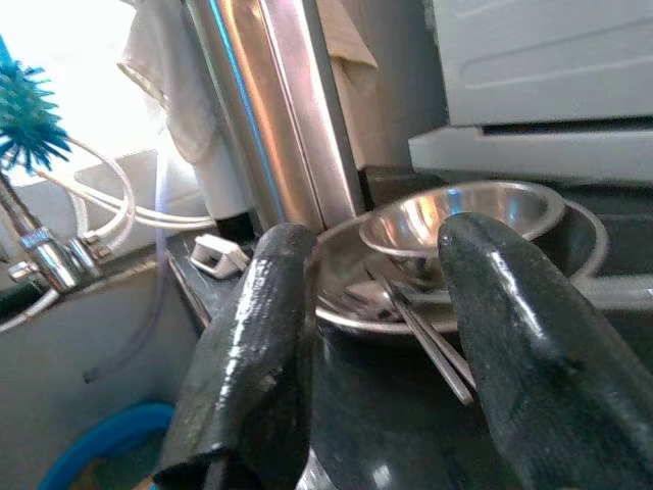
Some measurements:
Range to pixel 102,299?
0.479 m
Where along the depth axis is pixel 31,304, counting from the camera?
0.445 m
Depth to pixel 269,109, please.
0.347 m
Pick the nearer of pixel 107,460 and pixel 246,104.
pixel 246,104
